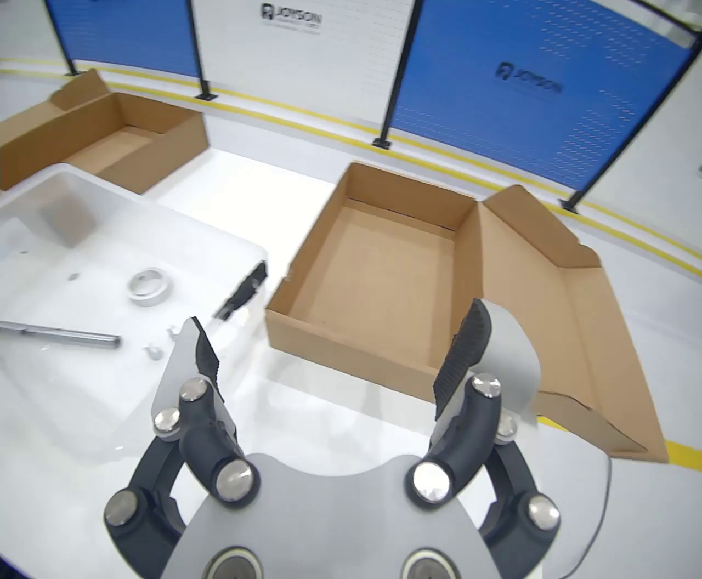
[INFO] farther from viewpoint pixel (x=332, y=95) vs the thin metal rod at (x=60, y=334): pixel (x=332, y=95)
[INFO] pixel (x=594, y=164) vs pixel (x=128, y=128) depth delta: 1.0 m
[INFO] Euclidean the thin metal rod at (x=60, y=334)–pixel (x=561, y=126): 2.2 m
